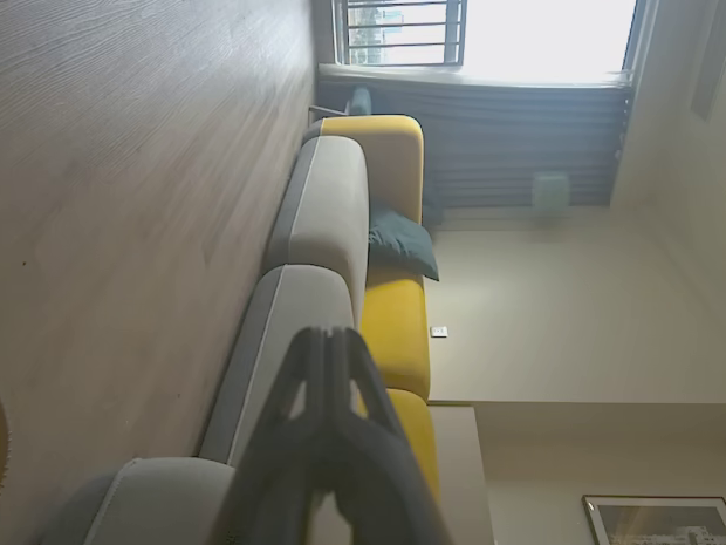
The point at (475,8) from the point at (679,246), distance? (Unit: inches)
I get 76.8 inches.
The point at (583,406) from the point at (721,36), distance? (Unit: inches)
I get 94.7 inches.
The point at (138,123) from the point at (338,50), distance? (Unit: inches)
I get 108.9 inches.
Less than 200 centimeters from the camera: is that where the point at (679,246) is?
No
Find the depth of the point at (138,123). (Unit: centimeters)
Roughly 108.5 centimeters from the viewpoint.
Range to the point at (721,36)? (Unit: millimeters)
About 3366 millimeters from the camera.
